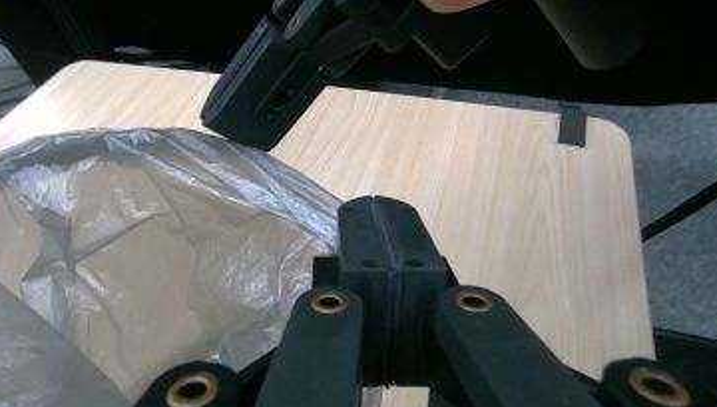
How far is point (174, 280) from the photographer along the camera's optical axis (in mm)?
157

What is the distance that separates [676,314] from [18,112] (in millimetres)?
1210

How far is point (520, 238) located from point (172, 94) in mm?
365

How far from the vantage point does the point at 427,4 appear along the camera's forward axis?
107 mm

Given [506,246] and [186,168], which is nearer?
[186,168]

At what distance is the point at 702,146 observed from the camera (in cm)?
125.5

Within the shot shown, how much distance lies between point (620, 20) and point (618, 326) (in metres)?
0.185

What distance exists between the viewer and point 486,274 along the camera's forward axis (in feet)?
0.953

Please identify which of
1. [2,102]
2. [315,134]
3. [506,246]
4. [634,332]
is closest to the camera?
[634,332]

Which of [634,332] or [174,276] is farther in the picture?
[634,332]

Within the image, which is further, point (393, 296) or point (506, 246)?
point (506, 246)

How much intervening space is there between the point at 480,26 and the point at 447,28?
1.3 centimetres

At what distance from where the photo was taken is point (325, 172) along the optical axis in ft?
1.176

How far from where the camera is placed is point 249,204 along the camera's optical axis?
142 millimetres

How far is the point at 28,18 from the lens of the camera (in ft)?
4.089

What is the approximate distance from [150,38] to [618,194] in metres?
1.412

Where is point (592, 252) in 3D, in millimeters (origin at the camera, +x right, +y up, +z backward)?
(158, -33, -297)

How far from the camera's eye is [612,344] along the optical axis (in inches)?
10.08

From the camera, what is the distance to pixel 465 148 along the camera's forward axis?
1.203ft

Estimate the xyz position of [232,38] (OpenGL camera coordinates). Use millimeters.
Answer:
(-363, 471, -1225)

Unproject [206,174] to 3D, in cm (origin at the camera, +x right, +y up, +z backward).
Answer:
(-5.2, 1.0, -14.4)

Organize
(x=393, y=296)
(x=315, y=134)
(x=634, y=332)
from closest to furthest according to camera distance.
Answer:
(x=393, y=296), (x=634, y=332), (x=315, y=134)

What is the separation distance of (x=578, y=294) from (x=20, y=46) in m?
1.653
